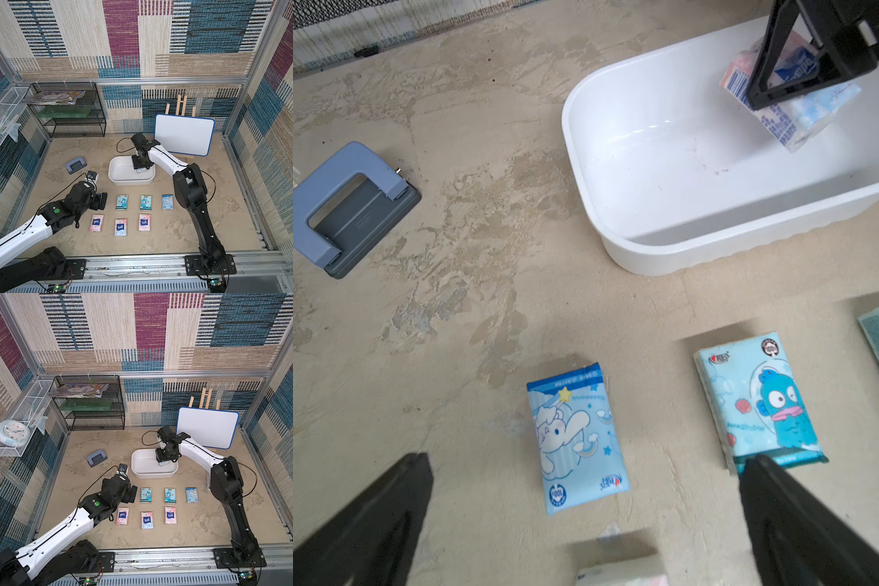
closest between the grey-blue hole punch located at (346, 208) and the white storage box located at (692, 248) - The white storage box
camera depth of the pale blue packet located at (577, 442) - 20 centimeters
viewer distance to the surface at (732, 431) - 20 centimeters
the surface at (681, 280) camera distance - 26 centimeters
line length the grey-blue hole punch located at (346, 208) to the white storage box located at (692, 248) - 31 centimeters
